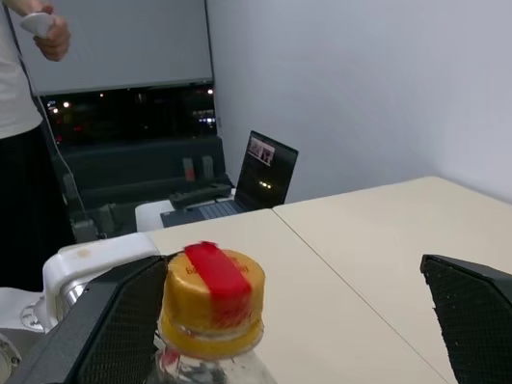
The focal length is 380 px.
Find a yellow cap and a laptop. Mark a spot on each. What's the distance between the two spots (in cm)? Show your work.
Yellow cap: pixel (205, 325), depth ≈ 9.7 cm
Laptop: pixel (269, 161), depth ≈ 89.3 cm
Difference across the image ≈ 19.4 cm
Depth difference = 89.3 - 9.7 = 79.6 cm
Total distance = √(difference across the image² + depth difference²) = √(19.4² + 79.6²) = 81.9 cm
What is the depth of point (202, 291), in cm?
9.3
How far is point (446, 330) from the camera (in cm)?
9.2
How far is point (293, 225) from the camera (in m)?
0.622
